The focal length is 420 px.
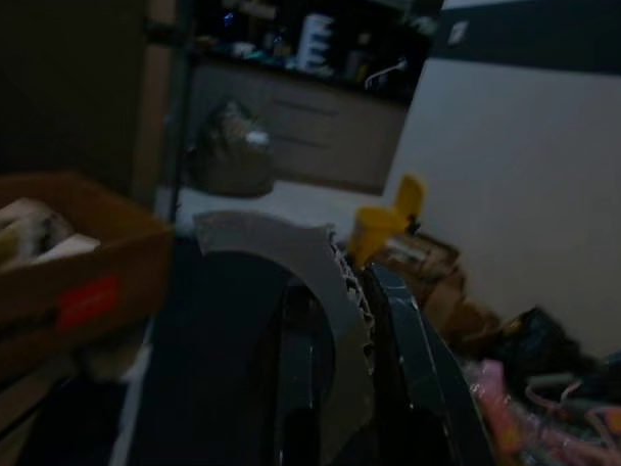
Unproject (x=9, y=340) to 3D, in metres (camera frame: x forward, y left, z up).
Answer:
(0.507, 0.364, -0.131)

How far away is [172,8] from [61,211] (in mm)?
469

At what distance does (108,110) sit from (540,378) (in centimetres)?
111.5

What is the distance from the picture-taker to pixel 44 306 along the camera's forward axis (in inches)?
20.80

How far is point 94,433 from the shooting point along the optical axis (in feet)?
3.001

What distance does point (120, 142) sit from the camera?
0.919m

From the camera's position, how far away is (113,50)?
85.6cm

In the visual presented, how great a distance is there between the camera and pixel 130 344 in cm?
112.4

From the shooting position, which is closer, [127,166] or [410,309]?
[410,309]

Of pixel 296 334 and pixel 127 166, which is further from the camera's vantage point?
pixel 127 166

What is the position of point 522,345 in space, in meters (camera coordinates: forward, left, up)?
(1.032, -0.526, -0.279)

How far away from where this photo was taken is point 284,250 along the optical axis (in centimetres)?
8.0

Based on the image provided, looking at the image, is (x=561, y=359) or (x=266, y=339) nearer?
(x=266, y=339)

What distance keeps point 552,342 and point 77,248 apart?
40.31 inches

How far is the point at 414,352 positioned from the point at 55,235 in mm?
750

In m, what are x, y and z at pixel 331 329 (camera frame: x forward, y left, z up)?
(0.081, -0.004, -0.019)

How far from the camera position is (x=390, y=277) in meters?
0.090

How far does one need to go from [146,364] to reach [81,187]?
1.750 ft

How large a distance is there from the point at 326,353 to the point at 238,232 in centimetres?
2.9

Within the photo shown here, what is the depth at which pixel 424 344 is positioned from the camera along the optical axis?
7.4cm

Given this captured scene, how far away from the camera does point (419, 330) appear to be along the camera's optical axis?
0.076 m
